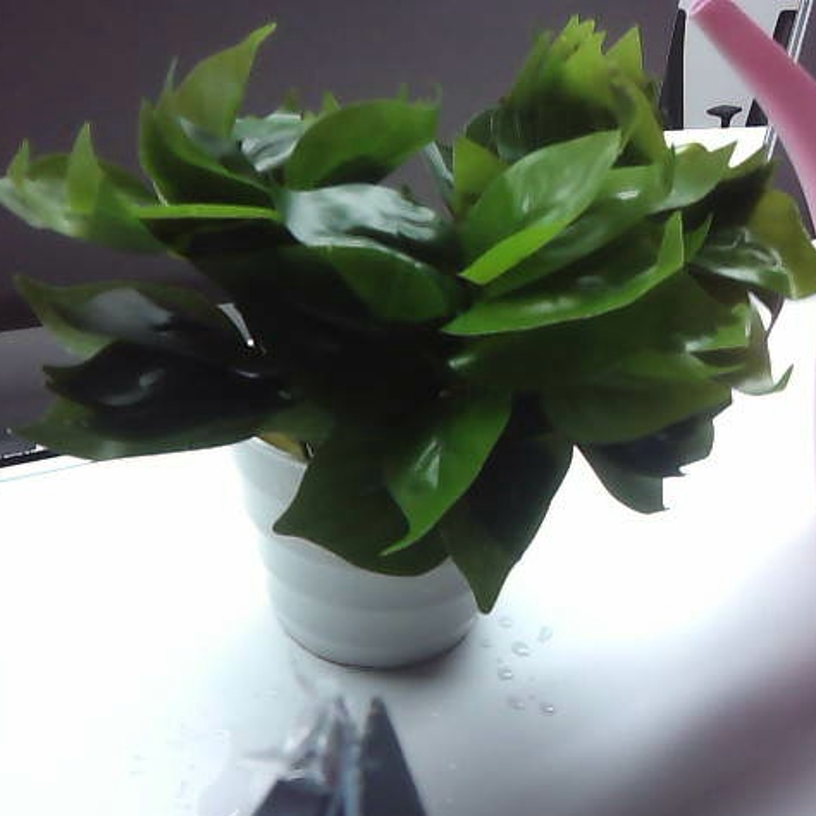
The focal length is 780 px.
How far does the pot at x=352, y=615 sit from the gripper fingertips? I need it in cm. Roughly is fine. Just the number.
28
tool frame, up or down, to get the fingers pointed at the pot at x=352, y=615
down
